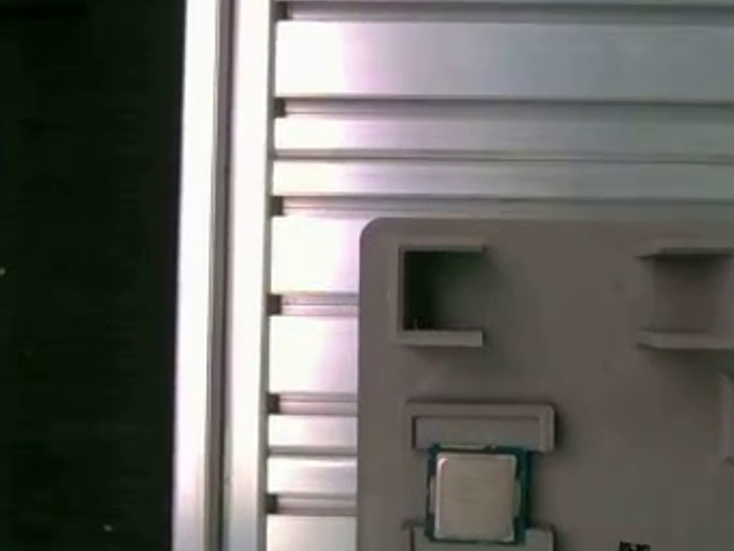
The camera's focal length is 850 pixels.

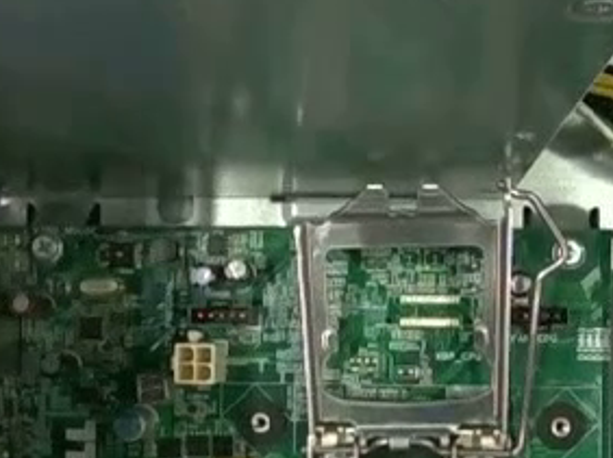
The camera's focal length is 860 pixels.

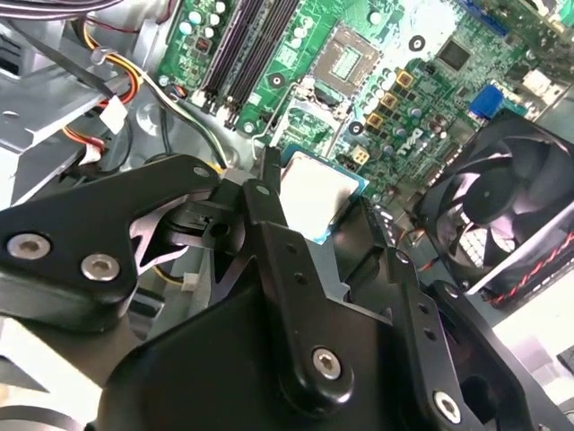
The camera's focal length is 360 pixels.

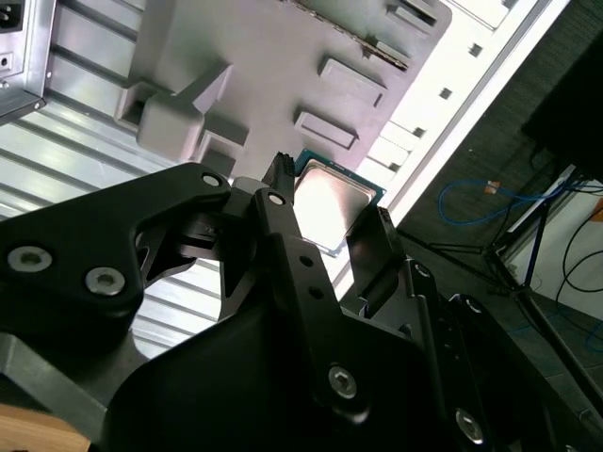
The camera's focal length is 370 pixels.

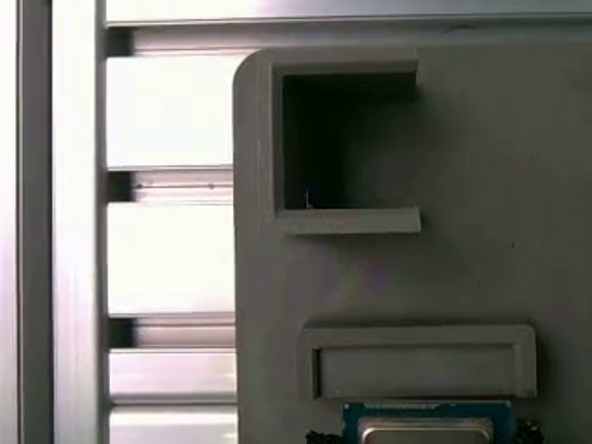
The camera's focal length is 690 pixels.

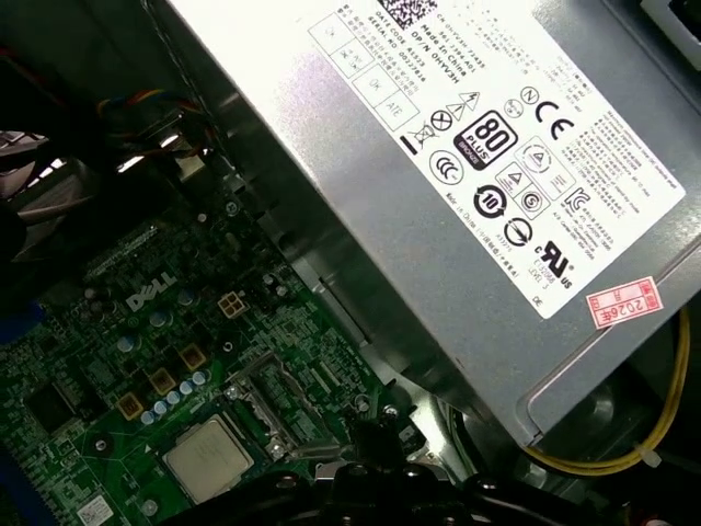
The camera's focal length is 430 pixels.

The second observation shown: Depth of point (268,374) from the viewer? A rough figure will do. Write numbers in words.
Twenty-two centimetres.
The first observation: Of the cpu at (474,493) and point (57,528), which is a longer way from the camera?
Point (57,528).
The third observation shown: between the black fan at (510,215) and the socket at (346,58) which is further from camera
The socket.
